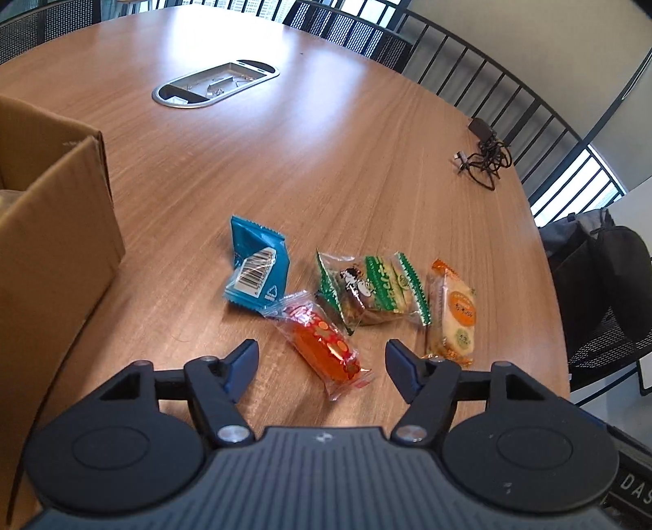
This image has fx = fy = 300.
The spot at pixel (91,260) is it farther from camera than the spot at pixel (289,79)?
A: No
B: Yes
A
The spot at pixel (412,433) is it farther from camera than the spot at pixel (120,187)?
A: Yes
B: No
B
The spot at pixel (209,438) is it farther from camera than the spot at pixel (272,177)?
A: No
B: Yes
A
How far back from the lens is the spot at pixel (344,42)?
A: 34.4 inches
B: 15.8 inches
A
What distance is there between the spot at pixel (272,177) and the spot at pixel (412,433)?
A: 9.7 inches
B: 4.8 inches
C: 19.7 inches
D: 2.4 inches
A
